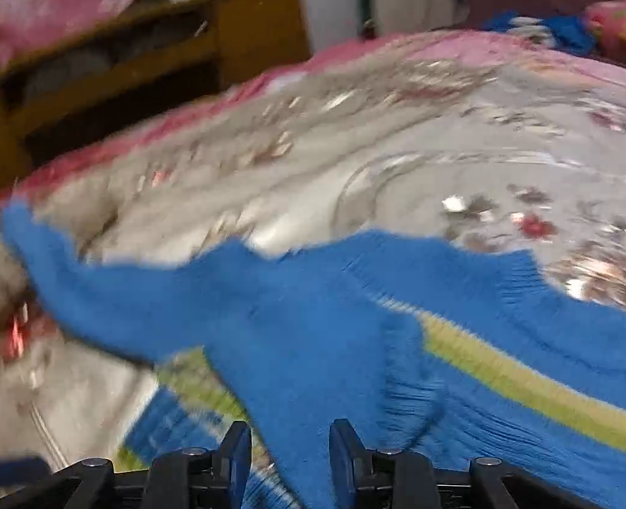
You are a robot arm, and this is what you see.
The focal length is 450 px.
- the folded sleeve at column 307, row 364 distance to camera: 8 inches.
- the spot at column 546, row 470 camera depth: 6 inches.
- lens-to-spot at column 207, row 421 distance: 8 inches.
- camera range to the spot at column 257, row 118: 25 inches.
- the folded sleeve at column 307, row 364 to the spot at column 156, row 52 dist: 46 inches.
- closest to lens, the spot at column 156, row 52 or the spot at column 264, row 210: The spot at column 264, row 210.
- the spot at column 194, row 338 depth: 9 inches.
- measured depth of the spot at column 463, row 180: 15 inches.
